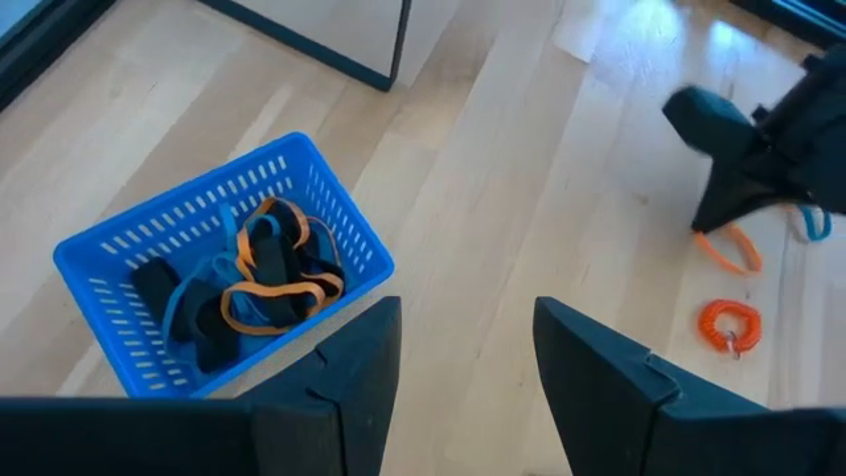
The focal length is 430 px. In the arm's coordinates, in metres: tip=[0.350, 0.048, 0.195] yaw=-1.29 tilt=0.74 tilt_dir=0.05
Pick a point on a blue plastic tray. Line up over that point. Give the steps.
Blue plastic tray: at (168, 229)
Spot straight below the gripper: (382, 373)
Error right in the image ~ -0.141 m
Error up in the image ~ 0.081 m
Image right, in the arm's axes = (cos(yaw), sin(yaw)) = (cos(-1.29), sin(-1.29)) = (0.277, -0.961)
Image up, in the arm's axes = (-sin(yaw), cos(yaw)) = (0.961, 0.277)
Move = error right * image right + error up * image up = -0.141 * (0.277, -0.961) + 0.081 * (0.961, 0.277) = (0.039, 0.158) m
Target = tip + move = (0.350, 0.048) + (0.039, 0.158) = (0.389, 0.206) m
Length of the move = sqrt(0.039**2 + 0.158**2) = 0.163 m
Lined up before the move (within 0.02 m)? 0.163 >= 0.02, so no
